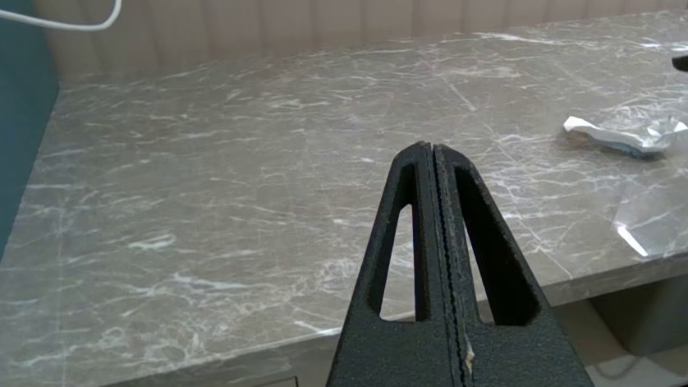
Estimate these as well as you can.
Camera distance of the crumpled white wrapper located at [627, 135]? (Unit: inches) Answer in a sentence.

The scene depth at the crumpled white wrapper located at [627, 135] is 22.8 in.

Give the depth of the point at [167, 202] relative to the camera. (Unit: inches) Answer in a sentence.

The camera sees the point at [167, 202] at a depth of 21.6 in.

Tell me the distance from the camera to the point at [643, 328]. (Unit: inches) Answer in a sentence.

The depth of the point at [643, 328] is 31.6 in.

is the camera less than 40 in away from the point at [538, 176]
Write 1 for yes and 0 for no.

1

